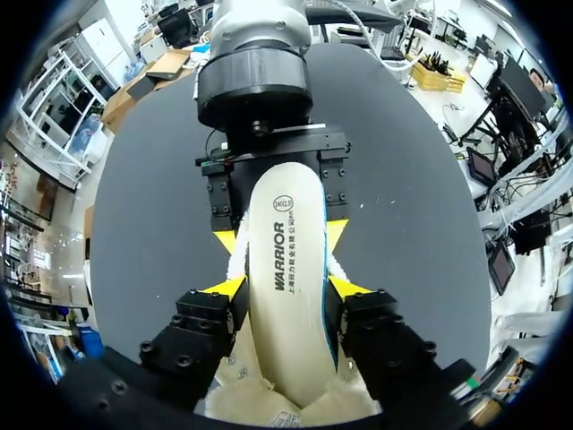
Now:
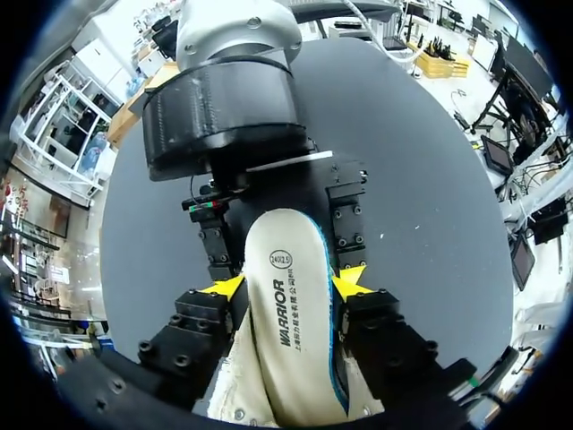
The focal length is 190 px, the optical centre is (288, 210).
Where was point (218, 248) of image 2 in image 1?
[222, 200]
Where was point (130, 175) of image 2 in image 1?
[131, 148]
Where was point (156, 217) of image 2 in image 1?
[156, 185]
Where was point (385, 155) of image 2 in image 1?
[368, 144]
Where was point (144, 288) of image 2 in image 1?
[136, 252]
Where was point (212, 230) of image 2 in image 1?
[219, 183]
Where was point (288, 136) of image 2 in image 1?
[301, 98]
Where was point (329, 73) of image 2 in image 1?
[326, 73]
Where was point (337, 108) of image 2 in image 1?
[331, 103]
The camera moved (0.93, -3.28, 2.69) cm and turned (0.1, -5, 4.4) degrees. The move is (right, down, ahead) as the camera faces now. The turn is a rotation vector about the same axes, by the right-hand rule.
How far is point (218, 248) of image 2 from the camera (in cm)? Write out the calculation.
Same point in image 1: (222, 200)
Lens distortion: small
With the camera's turn undone = (222, 200) rotated by (-0.1, 5, -4.4) degrees = (240, 205)
Shift in y = 205 − 248 = -43 px
Pixels from centre = 205 − 210 = -5 px
Depth = (focal length × move down − pixels from centre × move ahead) ÷ shift = (190 × (-3.28) − (-5) × 2.69) ÷ (-43) = (-623.2 − (-13.45)) ÷ (-43) = -609.75 ÷ (-43) = 14.2 cm
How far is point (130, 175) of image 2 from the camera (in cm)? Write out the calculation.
Same point in image 1: (131, 148)
Lens distortion: too large to triangulate
Estimated depth ≈ 27.9 cm
